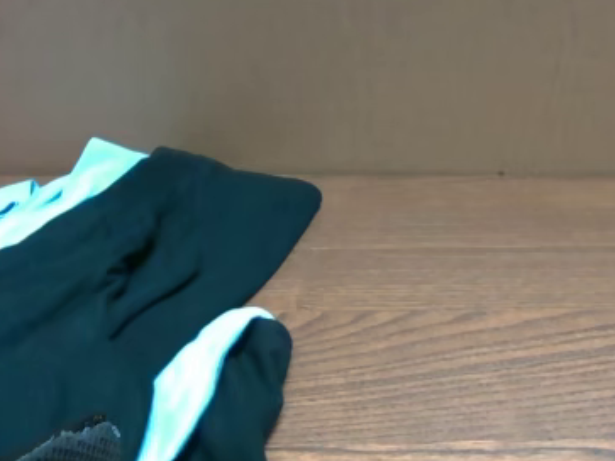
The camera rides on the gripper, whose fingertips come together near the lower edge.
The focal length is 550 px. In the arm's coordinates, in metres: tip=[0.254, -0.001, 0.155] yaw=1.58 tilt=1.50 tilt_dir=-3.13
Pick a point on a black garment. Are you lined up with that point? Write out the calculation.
Black garment: at (14, 344)
Where the gripper would land, going straight down: below the image
Offset right in the image ≈ -0.206 m
Offset up in the image ≈ 0.178 m
Image right, in the arm's axes = (cos(yaw), sin(yaw)) = (cos(1.58), sin(1.58)) = (-0.009, 1.000)
Image up, in the arm's axes = (-sin(yaw), cos(yaw)) = (-1.000, -0.009)
Move = offset right × image right + offset up × image up = -0.206 × (-0.009, 1.000) + 0.178 × (-1.000, -0.009) = (-0.176, -0.208) m
Goal = tip + move = (0.254, -0.001) + (-0.176, -0.208) = (0.078, -0.209) m
Length of the move = √((-0.176)² + (-0.208)²) = 0.272 m
Lined up (within 0.02 m)? 0.272 ≥ 0.02, so no
